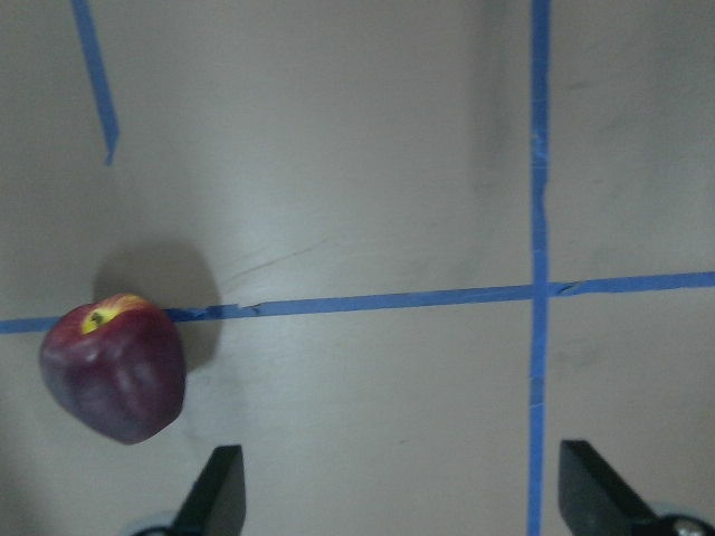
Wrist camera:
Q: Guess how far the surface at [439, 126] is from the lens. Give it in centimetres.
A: Close to 27.9cm.
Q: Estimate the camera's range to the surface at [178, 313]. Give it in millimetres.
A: That's 326mm.
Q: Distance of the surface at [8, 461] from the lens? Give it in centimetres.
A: It's about 37.5cm away.
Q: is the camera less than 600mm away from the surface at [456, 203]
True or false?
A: True
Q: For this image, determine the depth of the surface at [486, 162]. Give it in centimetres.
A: The surface at [486, 162] sits about 28.5cm away.
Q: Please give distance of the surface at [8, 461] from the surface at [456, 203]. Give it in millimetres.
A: It's about 366mm.
